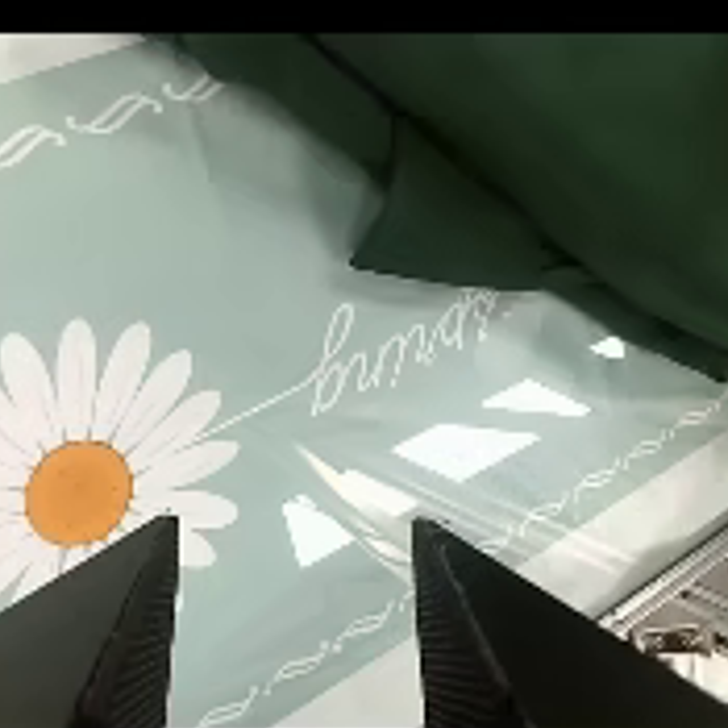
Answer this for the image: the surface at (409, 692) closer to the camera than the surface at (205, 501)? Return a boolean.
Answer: false
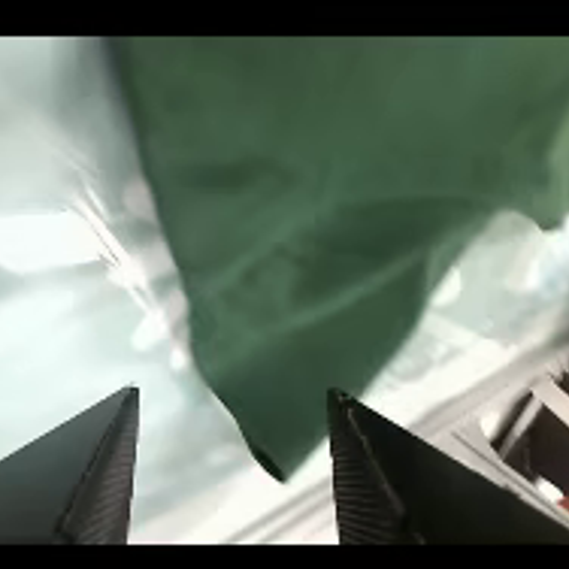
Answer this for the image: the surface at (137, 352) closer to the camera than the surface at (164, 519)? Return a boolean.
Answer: true
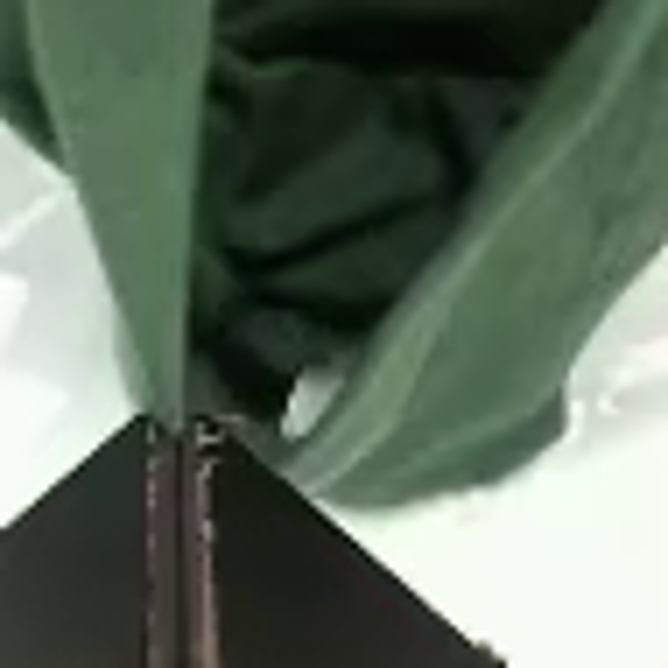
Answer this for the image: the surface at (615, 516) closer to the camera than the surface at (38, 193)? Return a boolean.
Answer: false
